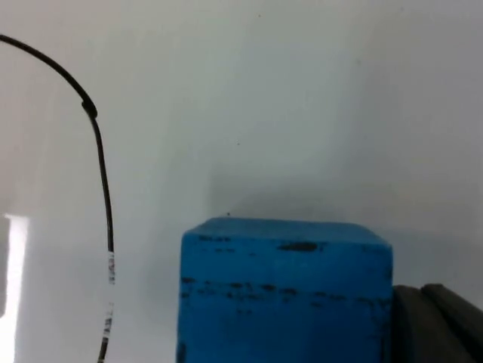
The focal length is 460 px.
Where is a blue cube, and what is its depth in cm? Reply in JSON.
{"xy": [275, 291], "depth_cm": 10.7}
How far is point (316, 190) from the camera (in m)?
0.157
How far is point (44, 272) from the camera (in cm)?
16.9
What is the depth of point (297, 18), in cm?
15.7
